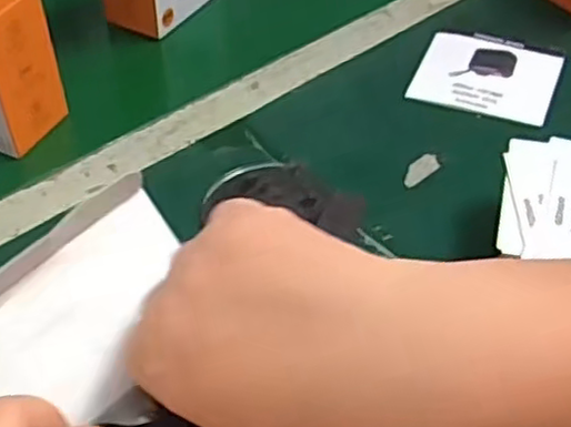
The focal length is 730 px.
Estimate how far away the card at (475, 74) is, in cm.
57.0
